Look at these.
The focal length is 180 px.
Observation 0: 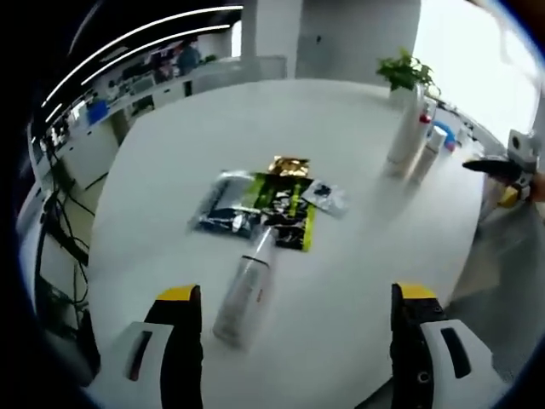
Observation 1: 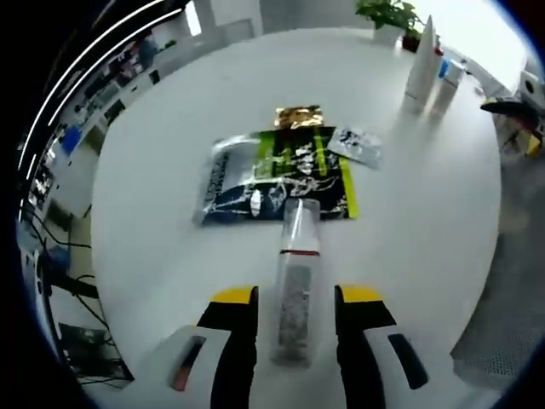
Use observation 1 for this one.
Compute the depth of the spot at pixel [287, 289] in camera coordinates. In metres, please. 0.11m
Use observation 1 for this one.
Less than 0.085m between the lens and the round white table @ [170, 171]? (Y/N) N
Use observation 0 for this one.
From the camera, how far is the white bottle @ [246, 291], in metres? 0.14m
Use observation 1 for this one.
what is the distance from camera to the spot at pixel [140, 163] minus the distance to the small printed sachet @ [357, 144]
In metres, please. 0.04m
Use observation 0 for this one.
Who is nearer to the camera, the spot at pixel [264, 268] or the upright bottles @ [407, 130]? the spot at pixel [264, 268]
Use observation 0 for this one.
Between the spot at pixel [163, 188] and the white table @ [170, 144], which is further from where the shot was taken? the white table @ [170, 144]
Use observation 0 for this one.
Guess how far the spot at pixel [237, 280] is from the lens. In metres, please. 0.15m
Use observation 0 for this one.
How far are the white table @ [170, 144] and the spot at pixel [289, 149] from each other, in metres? 0.30m
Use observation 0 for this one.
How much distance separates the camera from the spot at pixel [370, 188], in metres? 0.28m
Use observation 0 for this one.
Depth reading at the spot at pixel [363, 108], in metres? 0.59m
